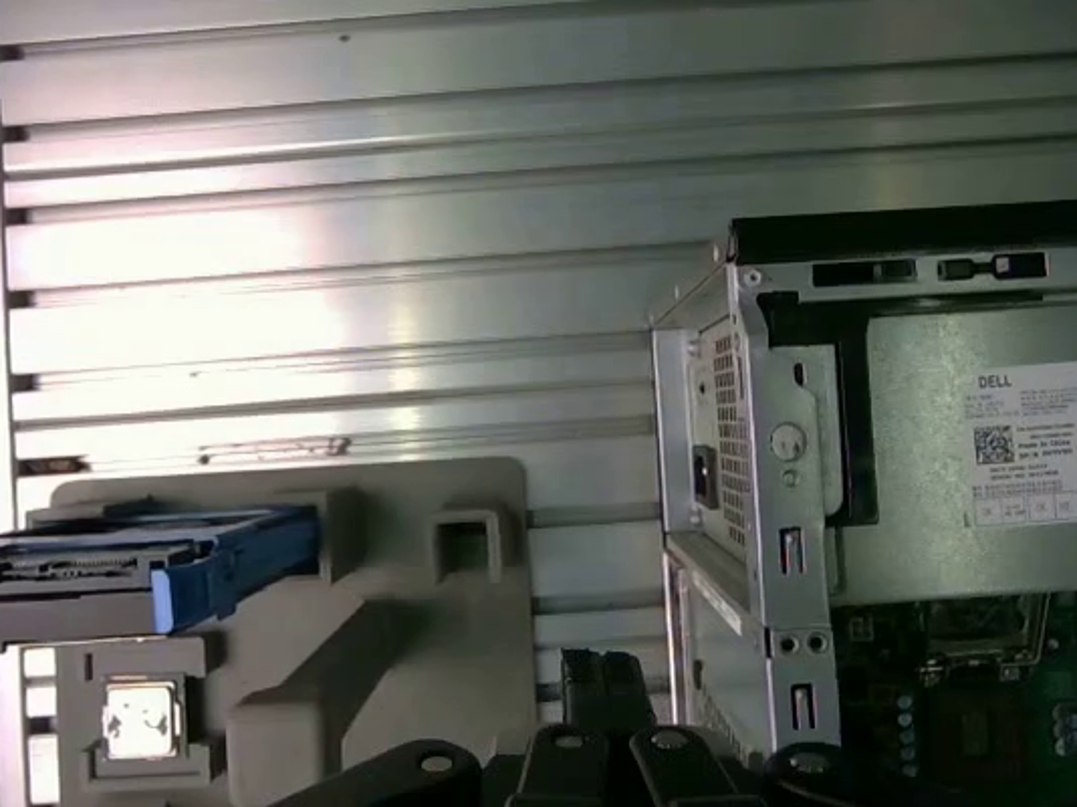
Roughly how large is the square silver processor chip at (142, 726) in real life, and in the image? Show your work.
Real span: about 3.4 cm
Edge pixels: (142, 680), (142, 759)
Apparent span = 759 - 680 = 79 px
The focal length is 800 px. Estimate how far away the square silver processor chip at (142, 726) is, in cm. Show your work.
Depth = focal length * real span / apparent span = 800 * 3.4 / 79 = 34.4 cm
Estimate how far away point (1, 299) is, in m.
0.375
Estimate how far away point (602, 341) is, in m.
0.373
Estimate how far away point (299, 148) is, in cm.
37.8
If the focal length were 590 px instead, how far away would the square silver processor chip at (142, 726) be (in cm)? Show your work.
Depth = focal length * real span / apparent span = 590 * 3.4 / 79 = 25.4 cm
